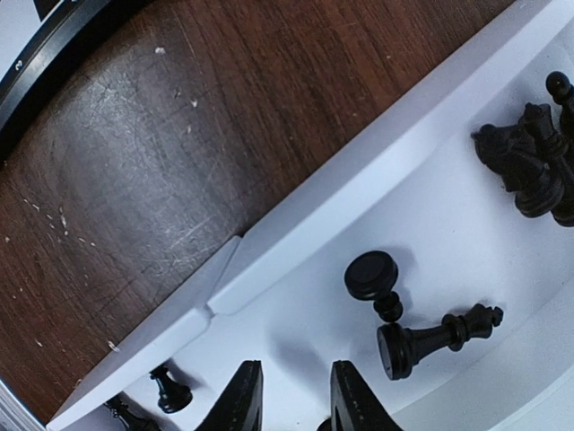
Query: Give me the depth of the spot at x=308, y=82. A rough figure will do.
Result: 8 centimeters.
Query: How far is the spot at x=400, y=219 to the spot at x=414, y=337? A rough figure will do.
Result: 4 centimeters.
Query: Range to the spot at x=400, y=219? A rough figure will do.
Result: 9 centimeters.
